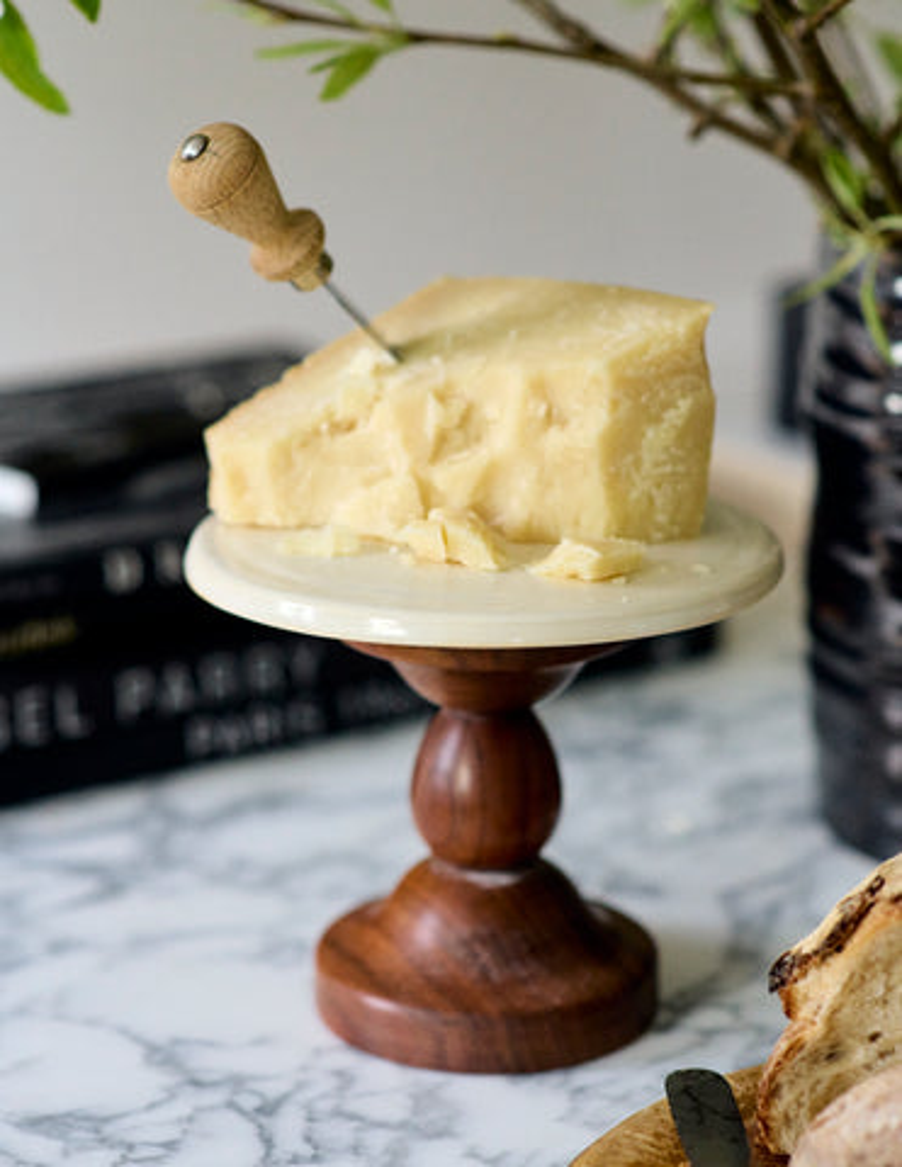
Looking at the wooden knife handle and the green leaf seen at 874,307, what sits nearer the lens is the wooden knife handle.
The actual length of the wedge of cheese is close to 6.8 inches.
The wedge of cheese appears at a camera distance of 34.9 inches.
From one end to the other, the white porcelain stand top is roughly 7.4 inches.
The wooden knife handle seen at 249,203 and the green leaf seen at 874,307 are 10.7 inches apart.
